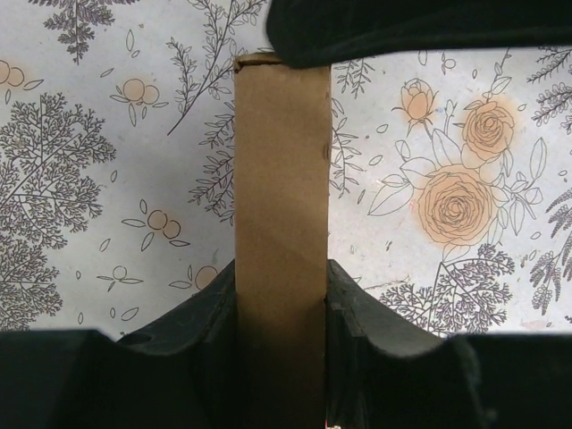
range to the small brown kraft cardboard box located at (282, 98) from gripper tips - 7 cm
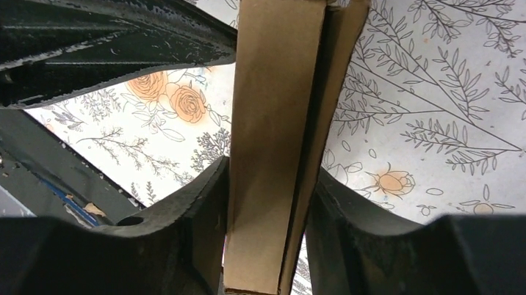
range to the small brown kraft paper box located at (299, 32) from gripper tips - 7 cm
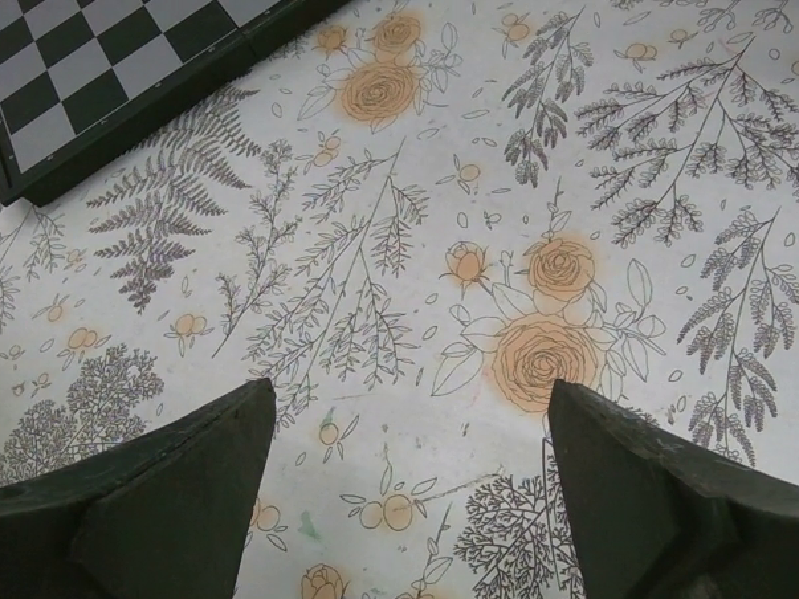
range to the chessboard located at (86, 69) from gripper tips - 31 cm
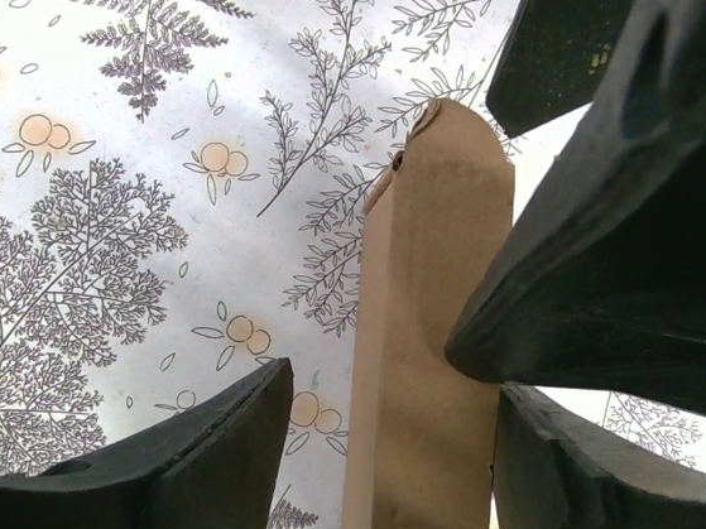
range to the small brown kraft paper box located at (437, 207) from gripper tips - 6 cm
